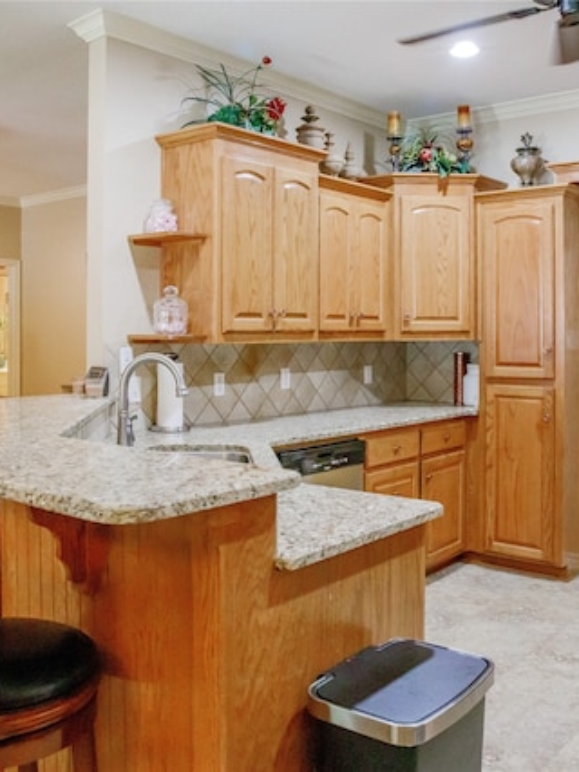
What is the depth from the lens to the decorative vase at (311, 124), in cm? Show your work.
Edge pixels: (311, 105), (311, 147)
Physical size parallel to the image plane ≈ 22.7 cm
Apparent size = 147 − 105 = 42 px
Focal length ≈ 780 px
Depth = focal length × physical size / apparent size = 780 × 22.7 / 42 = 421.6 cm
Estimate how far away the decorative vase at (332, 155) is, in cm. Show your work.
Edge pixels: (330, 131), (324, 173)
Physical size parallel to the image plane ≈ 24.2 cm
Apparent size = √((330 − 324)² + (173 − 131)²) = 42 px
Depth = focal length × physical size / apparent size = 780 × 24.2 / 42 = 449.4 cm
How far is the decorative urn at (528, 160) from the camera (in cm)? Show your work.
Edge pixels: (528, 133), (528, 186)
Physical size parallel to the image plane ≈ 31.8 cm
Apparent size = 186 − 133 = 53 px
Depth = focal length × physical size / apparent size = 780 × 31.8 / 53 = 468.0 cm
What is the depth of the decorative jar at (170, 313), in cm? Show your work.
Edge pixels: (170, 284), (170, 336)
Physical size parallel to the image plane ≈ 23.5 cm
Apparent size = 336 − 284 = 52 px
Depth = focal length × physical size / apparent size = 780 × 23.5 / 52 = 352.5 cm
